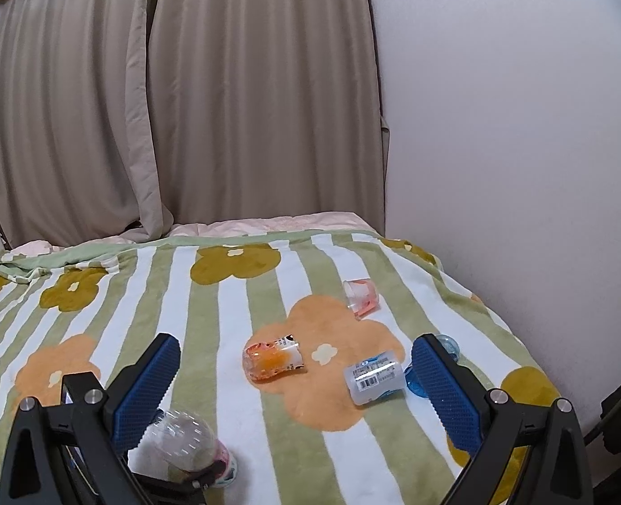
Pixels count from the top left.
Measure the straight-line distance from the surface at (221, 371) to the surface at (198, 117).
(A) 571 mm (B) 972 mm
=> B
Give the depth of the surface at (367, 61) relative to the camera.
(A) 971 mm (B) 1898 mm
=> A
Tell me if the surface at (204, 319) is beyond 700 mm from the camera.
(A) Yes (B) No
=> B
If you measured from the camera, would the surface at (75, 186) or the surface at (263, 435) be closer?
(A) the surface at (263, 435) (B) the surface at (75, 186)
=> A
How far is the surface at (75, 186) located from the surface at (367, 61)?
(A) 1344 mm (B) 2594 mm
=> A
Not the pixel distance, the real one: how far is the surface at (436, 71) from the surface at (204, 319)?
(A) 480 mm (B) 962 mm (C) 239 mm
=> B
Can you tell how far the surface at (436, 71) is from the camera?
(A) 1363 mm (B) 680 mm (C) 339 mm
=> B
